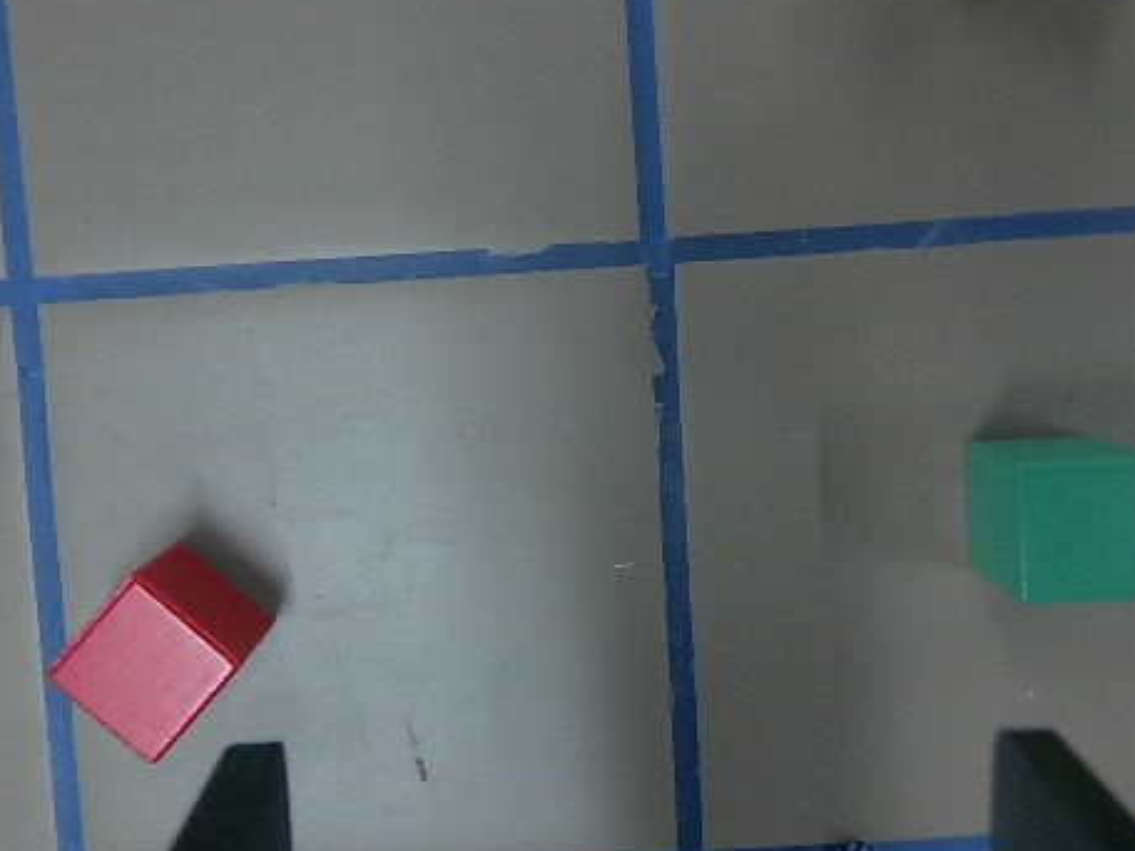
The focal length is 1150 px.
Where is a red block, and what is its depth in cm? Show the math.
Pixel: (177, 630)
Opposite edges: (100, 722), (221, 576)
Apparent span = sqrt((221 - 100)**2 + (722 - 576)**2) = 190 px
Physical span ~ 6.5 cm
Depth = focal length * physical span / apparent span = 1150 * 6.5 / 190 = 39.3 cm
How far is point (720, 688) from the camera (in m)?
0.448
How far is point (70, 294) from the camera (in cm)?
43.8
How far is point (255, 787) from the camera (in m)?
0.132
